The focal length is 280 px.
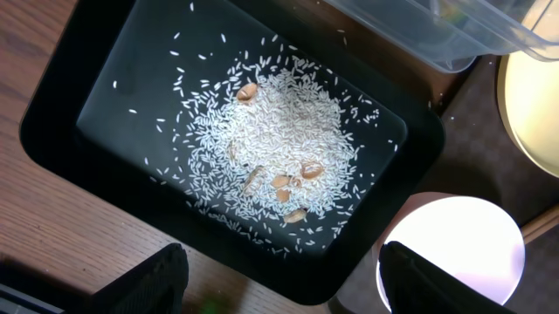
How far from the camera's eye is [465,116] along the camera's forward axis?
24.5 centimetres

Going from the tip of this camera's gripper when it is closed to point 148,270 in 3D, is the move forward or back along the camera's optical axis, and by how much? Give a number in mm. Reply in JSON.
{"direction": "back", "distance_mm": 24}

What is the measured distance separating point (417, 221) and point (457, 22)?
16.4 centimetres

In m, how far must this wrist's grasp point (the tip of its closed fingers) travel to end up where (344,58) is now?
0.16

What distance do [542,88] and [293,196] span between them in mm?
234

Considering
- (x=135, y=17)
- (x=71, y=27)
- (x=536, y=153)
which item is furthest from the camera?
(x=536, y=153)

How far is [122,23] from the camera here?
8.67 inches

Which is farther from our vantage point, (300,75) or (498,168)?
(498,168)

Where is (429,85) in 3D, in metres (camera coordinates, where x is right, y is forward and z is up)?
(0.126, 0.241, 0.062)

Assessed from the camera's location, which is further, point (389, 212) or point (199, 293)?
point (199, 293)

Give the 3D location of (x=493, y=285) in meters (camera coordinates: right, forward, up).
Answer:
(0.186, 0.246, -0.113)

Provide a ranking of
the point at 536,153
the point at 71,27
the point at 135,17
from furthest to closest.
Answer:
the point at 536,153, the point at 135,17, the point at 71,27

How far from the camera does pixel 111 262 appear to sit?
26.8 cm

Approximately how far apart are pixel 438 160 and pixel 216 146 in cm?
19.7

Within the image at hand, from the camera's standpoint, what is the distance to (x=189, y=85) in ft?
0.76

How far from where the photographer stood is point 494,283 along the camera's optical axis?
246mm

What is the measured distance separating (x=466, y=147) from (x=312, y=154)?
0.14 metres

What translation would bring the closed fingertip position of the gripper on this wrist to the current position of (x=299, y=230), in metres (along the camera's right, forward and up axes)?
(0.017, 0.167, -0.034)

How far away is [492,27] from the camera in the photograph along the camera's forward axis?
0.446 feet

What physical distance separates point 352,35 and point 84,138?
9.49 inches

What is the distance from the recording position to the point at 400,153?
24.9 cm

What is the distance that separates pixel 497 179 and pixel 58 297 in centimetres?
42.6

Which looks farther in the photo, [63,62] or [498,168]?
[498,168]

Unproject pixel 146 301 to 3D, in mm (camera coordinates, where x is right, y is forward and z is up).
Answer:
(-33, 68, -35)

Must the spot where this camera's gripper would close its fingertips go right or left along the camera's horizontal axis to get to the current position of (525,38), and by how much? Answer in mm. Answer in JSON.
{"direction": "right", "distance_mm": 119}

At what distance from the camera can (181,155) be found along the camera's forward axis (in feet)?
0.80

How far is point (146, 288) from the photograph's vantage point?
0.07 m
